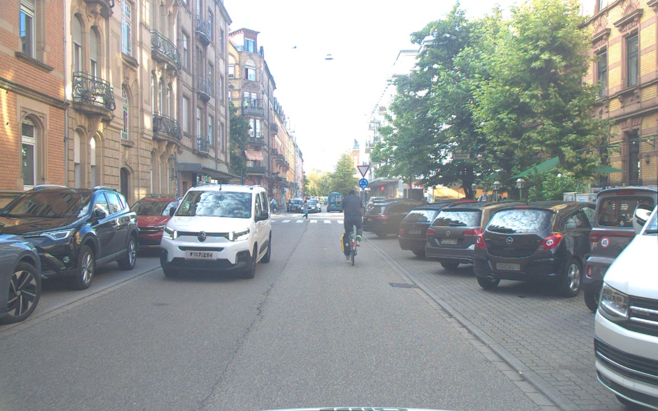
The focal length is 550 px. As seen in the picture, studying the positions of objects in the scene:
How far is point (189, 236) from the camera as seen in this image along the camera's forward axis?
10.3 m

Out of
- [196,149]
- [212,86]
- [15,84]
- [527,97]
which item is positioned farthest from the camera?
[212,86]

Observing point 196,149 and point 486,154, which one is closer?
point 486,154

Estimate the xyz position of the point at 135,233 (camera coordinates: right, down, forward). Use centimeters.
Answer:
(-435, 66, 1213)

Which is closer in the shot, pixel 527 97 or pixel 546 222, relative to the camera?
pixel 546 222

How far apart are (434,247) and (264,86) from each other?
62279 millimetres

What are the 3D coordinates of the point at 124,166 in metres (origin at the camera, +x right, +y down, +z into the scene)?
(-8.47, -1.38, 22.33)

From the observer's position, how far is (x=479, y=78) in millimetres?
22517

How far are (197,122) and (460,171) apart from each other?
16127mm

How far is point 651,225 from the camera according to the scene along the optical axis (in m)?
4.43

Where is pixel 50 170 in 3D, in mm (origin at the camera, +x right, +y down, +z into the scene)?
(-8173, -884, 15920)

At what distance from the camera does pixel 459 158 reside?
32777mm

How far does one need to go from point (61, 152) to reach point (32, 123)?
1427 millimetres

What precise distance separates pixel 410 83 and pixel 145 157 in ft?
54.5

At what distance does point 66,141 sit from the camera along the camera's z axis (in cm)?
1688

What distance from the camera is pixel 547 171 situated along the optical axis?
2035cm

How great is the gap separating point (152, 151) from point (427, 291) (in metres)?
19.1

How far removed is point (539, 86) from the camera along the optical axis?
2037 centimetres

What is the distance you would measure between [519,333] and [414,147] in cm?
3081

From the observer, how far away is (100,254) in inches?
391

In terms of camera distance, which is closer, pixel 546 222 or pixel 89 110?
pixel 546 222

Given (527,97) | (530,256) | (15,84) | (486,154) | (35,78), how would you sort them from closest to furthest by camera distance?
(530,256) < (15,84) < (35,78) < (527,97) < (486,154)

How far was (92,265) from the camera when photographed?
9.39 m
